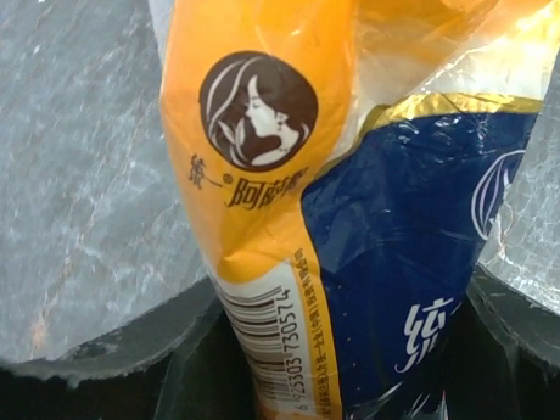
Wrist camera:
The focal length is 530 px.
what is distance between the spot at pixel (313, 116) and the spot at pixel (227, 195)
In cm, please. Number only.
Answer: 1.5
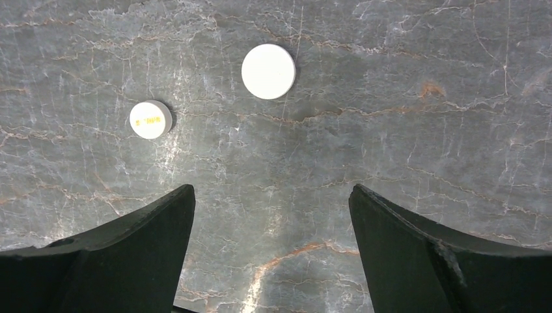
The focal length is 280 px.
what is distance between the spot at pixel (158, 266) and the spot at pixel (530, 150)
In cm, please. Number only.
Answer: 27.6
